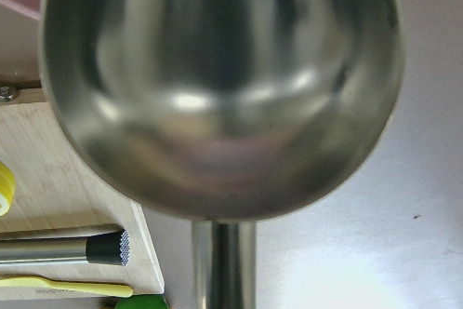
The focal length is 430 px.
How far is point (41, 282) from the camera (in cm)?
49.0
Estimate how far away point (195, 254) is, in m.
0.111
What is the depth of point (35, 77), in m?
0.303
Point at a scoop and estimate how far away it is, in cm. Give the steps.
Pixel: (222, 56)
Edges: (54, 109), (391, 109)
Size in the image = 391 − 54 = 337 px
Real size ≈ 9.6 cm
Distance = focal length × real size / size in the image = 430 × 9.6 / 337 = 12.2 cm
